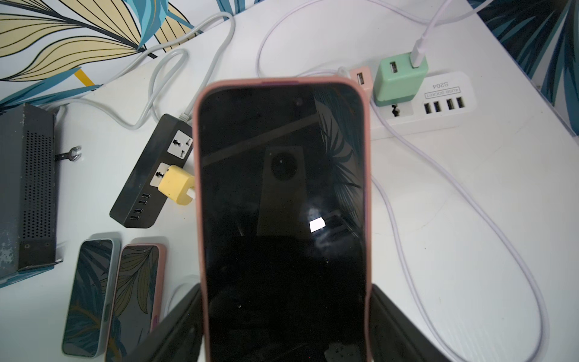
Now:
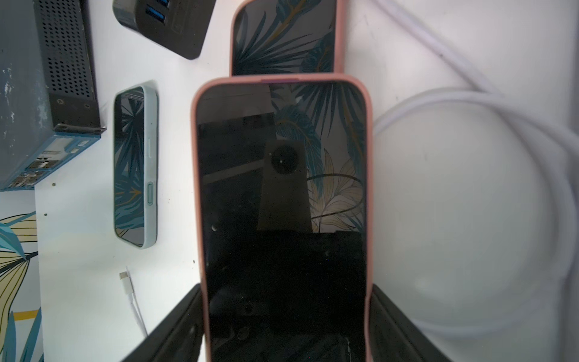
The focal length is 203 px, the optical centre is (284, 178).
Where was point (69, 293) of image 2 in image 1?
out of view
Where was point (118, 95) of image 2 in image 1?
[85, 241]
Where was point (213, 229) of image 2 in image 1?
moved
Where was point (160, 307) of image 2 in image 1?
out of view
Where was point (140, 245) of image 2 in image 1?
[92, 356]
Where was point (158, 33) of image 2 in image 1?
[134, 224]
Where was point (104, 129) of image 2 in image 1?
[59, 262]
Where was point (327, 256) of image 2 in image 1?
moved
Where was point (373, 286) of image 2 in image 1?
on the gripper
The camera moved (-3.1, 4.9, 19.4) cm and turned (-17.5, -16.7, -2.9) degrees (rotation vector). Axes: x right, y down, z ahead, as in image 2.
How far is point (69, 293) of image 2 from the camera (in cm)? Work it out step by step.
In image 1: out of view, so can't triangulate
Depth ~ 33.9 cm
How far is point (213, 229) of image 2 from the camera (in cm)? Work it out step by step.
In image 1: it moved, so can't triangulate
Depth ~ 8.2 cm
